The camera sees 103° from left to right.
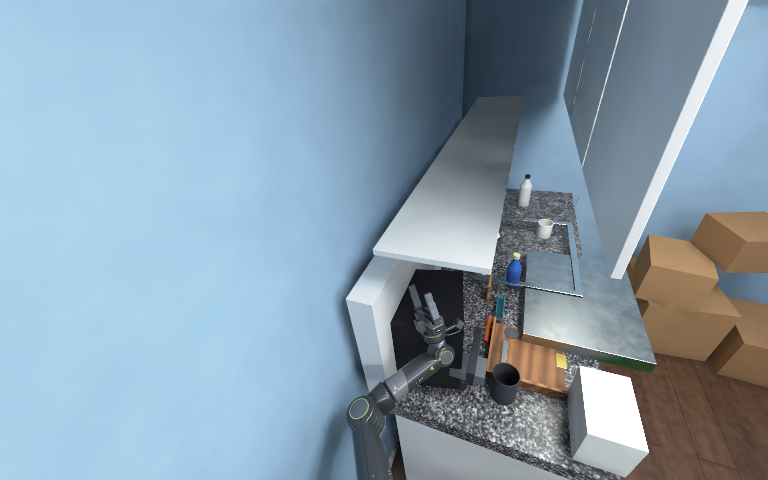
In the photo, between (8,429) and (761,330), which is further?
(761,330)

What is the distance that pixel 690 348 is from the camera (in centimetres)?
203.8

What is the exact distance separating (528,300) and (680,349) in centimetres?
156.1

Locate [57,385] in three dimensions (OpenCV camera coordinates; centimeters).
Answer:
(-36.7, 16.3, 34.2)

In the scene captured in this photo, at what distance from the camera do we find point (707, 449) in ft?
5.481

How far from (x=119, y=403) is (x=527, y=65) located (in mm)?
2479

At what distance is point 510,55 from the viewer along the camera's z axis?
201.7cm

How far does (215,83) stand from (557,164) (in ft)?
7.919

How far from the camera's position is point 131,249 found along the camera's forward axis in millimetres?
391

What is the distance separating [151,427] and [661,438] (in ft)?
8.085

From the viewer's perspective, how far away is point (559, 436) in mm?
1008

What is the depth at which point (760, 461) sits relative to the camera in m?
1.606

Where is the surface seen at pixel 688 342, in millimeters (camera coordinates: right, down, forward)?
(2015, 678, 2017)

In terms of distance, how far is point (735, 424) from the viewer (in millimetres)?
1751

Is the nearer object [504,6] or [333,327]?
[333,327]

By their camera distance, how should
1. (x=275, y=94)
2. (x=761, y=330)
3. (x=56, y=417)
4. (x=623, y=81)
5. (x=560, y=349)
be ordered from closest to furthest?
(x=56, y=417) → (x=275, y=94) → (x=623, y=81) → (x=560, y=349) → (x=761, y=330)

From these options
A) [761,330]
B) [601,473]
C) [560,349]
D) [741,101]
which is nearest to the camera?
[601,473]

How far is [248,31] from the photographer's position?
0.506 metres

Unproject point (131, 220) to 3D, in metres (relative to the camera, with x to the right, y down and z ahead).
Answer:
(-0.321, -0.025, 0.387)

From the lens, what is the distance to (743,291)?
2290 millimetres

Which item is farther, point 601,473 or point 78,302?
point 601,473

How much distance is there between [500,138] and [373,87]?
2.402 feet

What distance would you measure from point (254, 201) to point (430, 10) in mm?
1283
